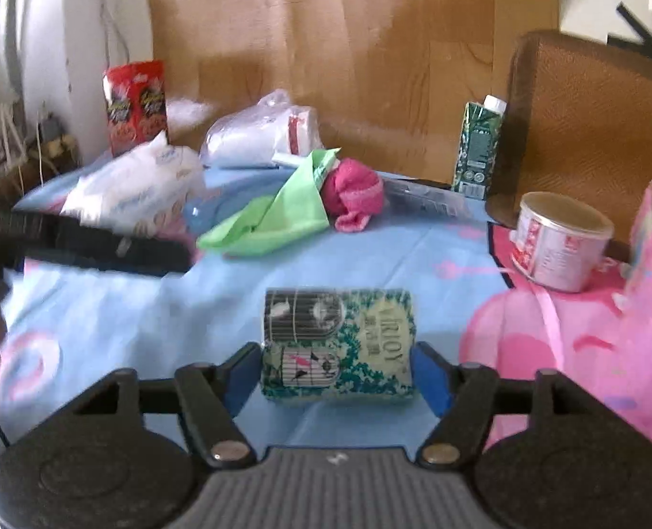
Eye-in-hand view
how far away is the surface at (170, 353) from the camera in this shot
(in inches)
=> From the viewpoint of this photo, the surface at (170, 353) is 8.2 inches away.
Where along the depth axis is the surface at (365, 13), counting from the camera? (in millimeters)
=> Along the camera's viewing axis, the surface at (365, 13) is 417 millimeters out.
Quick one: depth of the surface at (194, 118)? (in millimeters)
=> Relative to the camera, the surface at (194, 118) sits at a depth of 663 millimeters.
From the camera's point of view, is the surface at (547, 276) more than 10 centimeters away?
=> yes
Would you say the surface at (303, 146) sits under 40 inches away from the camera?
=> yes
